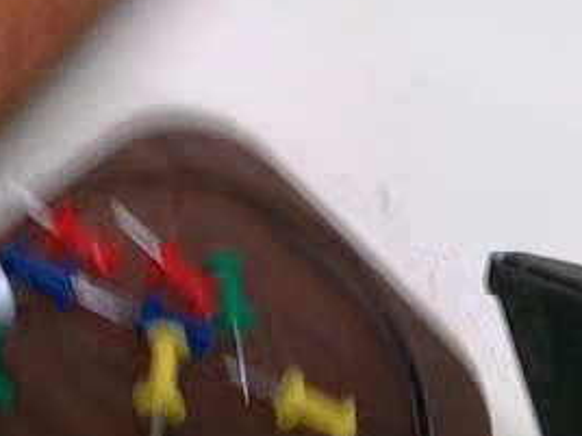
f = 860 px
distance from camera to point (x=148, y=398):
14.2 cm
which farther point (x=66, y=278) vs point (x=420, y=332):
point (x=420, y=332)
point (x=342, y=402) observed depth:
15.8 cm
point (x=250, y=391) depth:
15.3 cm
point (x=250, y=391) distance from point (x=420, y=332):
3.7 cm
depth of point (x=148, y=389):
14.3 cm
point (x=148, y=398) to point (x=66, y=278) dist:
2.5 cm
camera range to point (x=35, y=259):
14.2 cm
